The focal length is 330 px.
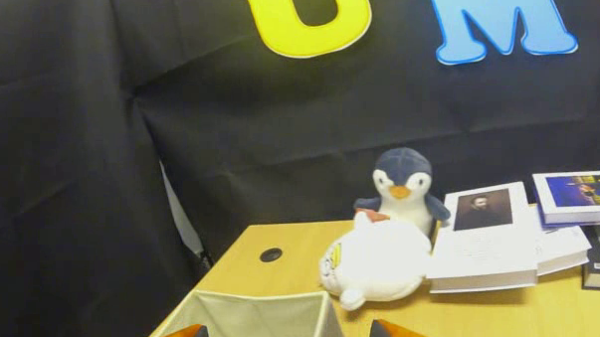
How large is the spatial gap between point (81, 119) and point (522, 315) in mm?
1136

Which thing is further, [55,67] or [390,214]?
[55,67]

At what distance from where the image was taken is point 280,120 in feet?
2.792

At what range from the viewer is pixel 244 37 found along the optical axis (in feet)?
2.594

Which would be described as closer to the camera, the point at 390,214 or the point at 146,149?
the point at 390,214

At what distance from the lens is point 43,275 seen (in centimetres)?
62.4

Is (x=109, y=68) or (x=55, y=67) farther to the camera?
(x=109, y=68)

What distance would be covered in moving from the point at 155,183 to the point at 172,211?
14.1 centimetres

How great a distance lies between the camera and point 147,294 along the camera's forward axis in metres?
0.925

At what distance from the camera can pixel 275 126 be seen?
0.863 metres

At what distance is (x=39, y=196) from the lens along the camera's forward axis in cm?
66.0

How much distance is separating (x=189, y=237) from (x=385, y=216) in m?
0.879

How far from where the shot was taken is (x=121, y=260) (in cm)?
86.6

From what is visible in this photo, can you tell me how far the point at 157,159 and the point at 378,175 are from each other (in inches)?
31.64

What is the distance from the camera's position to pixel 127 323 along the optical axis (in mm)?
827

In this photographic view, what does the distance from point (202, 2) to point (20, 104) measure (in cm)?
59.2

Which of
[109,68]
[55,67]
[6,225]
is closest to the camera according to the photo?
[6,225]

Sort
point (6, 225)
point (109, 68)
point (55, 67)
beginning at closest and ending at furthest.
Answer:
point (6, 225), point (55, 67), point (109, 68)

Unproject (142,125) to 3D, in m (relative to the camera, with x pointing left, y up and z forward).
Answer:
(0.531, 0.179, 1.017)

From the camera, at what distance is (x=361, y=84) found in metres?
0.736

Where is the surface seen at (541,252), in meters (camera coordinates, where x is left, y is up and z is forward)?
(-0.374, -0.134, 0.384)

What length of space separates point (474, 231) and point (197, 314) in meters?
0.452

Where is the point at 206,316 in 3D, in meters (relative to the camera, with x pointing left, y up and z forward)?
(0.127, -0.228, 0.387)
